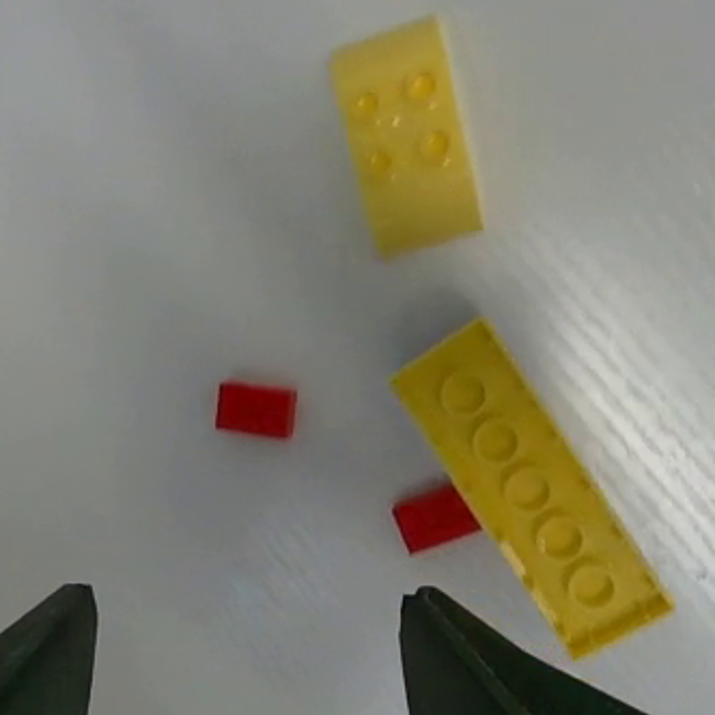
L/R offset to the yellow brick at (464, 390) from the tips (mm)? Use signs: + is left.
-59
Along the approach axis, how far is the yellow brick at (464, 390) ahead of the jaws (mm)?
90
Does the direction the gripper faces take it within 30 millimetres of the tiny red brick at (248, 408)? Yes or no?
No.
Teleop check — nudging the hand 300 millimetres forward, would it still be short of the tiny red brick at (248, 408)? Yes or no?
No.
